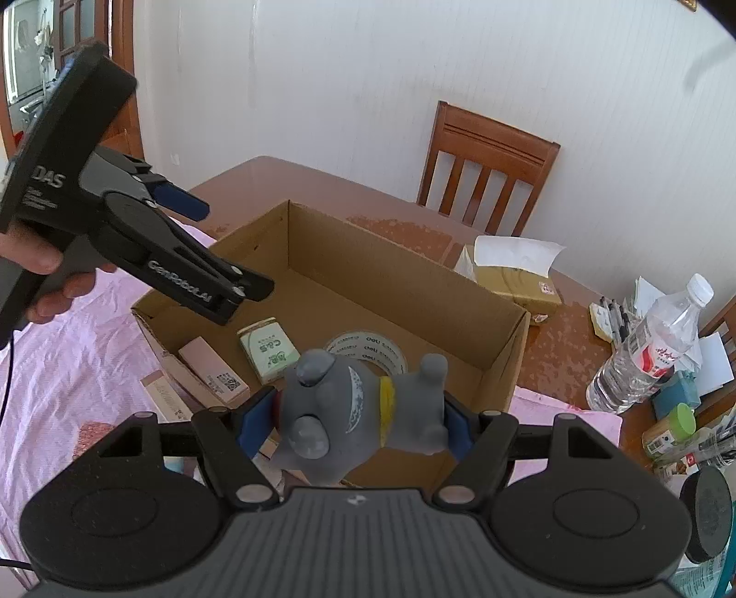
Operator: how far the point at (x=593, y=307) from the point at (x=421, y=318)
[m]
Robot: 0.353 m.
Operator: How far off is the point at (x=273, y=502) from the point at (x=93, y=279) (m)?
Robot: 0.184 m.
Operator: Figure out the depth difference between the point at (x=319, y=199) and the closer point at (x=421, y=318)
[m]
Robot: 0.222 m.
